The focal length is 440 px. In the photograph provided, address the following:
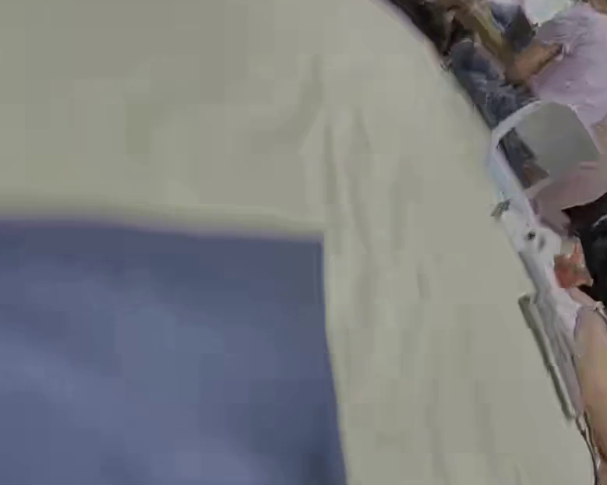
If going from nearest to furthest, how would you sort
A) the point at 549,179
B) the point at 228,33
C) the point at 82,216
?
1. the point at 82,216
2. the point at 228,33
3. the point at 549,179

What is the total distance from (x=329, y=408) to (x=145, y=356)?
0.294 feet

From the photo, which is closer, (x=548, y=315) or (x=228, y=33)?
(x=228, y=33)

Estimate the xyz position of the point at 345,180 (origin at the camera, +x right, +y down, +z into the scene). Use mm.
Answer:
(31, -48, 335)

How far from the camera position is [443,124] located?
66.2 centimetres

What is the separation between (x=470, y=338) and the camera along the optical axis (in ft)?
1.140

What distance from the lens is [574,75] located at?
1.202 metres

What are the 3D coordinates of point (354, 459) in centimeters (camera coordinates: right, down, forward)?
(2.5, 10.5, 19.6)

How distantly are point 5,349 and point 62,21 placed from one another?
196 mm

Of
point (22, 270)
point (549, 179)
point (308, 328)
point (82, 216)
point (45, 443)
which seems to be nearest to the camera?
point (45, 443)

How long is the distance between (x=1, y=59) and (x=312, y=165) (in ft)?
0.683

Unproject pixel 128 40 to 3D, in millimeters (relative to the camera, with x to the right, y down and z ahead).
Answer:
(-108, -128, 249)

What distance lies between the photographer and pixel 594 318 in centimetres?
66.5

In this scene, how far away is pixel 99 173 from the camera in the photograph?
18.6cm

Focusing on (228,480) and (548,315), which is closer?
(228,480)

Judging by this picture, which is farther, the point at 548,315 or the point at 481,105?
the point at 481,105

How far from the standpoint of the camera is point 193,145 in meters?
0.238

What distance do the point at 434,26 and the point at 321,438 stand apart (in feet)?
7.266

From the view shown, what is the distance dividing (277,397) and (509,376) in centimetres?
28.4

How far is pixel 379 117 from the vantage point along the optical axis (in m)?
0.464

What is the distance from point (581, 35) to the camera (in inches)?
44.12

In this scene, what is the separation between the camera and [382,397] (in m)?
0.236

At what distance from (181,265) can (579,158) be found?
144.3cm
